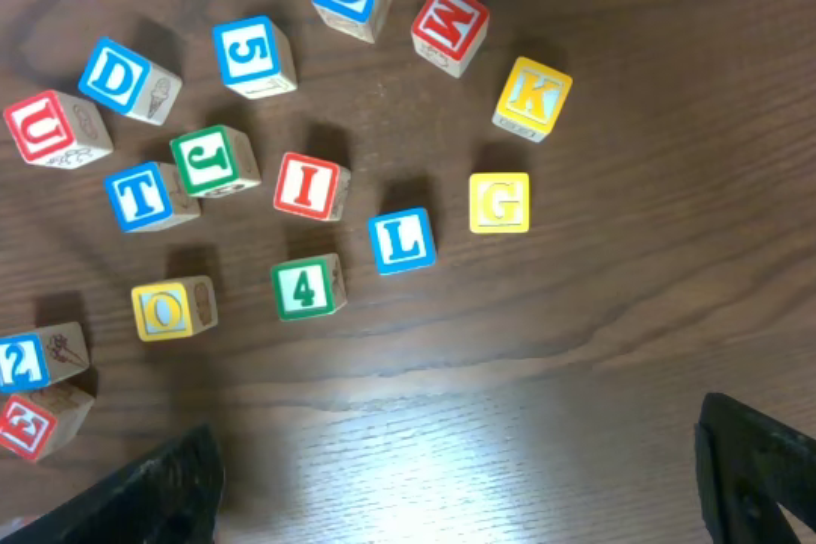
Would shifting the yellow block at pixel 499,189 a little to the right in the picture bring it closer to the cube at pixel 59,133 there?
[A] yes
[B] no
B
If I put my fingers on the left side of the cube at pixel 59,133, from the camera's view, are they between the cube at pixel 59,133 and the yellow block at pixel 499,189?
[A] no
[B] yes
A
